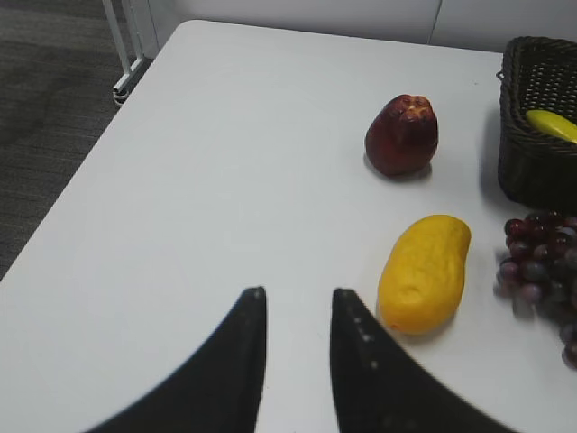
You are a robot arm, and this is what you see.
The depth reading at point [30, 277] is 388 millimeters.
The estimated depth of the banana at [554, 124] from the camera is 445 millimeters.
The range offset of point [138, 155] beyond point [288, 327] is 124 millimeters.
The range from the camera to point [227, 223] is 420 millimeters.
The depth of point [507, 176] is 427 millimeters.
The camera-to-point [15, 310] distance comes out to 370 millimeters.
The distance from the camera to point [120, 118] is 519 millimeters.
